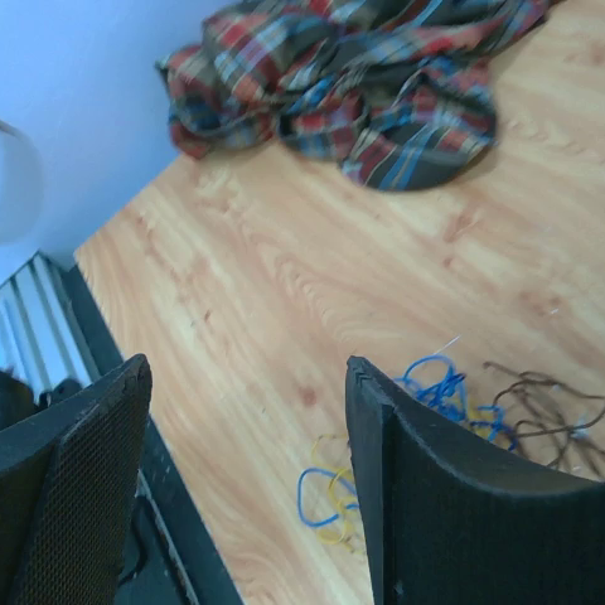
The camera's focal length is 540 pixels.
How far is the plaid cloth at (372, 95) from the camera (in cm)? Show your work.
Actual size ≈ 29.0 cm
Endpoints: (169, 95), (490, 95)
Apparent size = 490 − 169 = 321 px
Depth = focal length × actual size ÷ apparent size = 540 × 29.0 ÷ 321 = 48.8 cm
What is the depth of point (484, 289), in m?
0.374
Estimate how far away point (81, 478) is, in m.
0.091
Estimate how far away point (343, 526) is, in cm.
34.1
